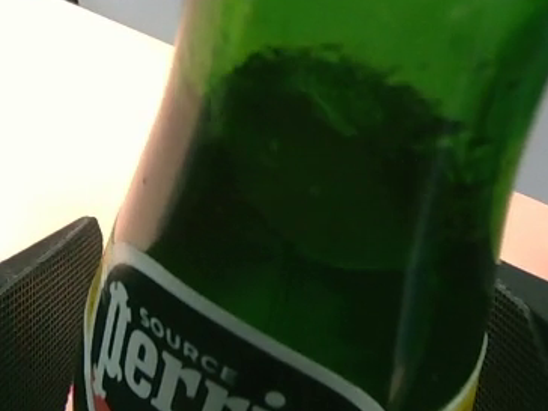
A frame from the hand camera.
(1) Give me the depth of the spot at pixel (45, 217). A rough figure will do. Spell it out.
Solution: twenty-one centimetres
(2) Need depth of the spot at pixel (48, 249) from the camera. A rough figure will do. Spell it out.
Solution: twelve centimetres
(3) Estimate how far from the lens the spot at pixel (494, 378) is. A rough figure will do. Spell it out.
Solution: ten centimetres
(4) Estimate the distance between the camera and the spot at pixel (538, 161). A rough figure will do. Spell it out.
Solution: fifty-one centimetres
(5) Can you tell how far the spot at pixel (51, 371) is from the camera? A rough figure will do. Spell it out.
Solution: twelve centimetres
